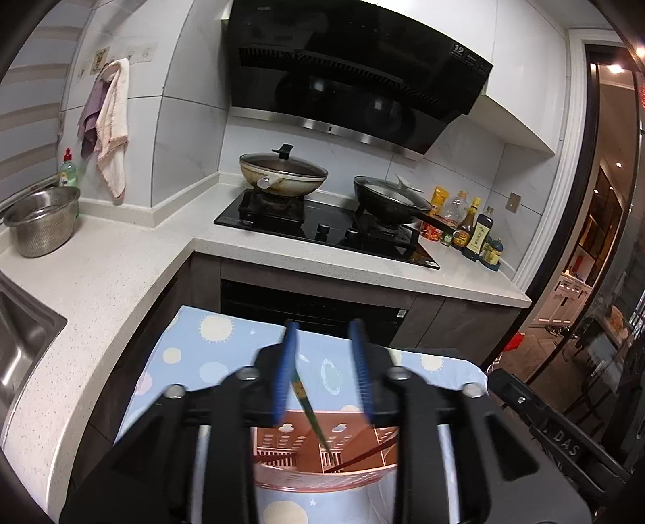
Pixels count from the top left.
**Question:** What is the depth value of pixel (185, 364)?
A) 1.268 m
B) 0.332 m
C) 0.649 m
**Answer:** B)

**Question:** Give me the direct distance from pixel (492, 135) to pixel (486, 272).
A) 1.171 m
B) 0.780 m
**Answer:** B)

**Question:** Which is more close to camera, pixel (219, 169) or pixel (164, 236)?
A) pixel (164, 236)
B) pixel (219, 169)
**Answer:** A)

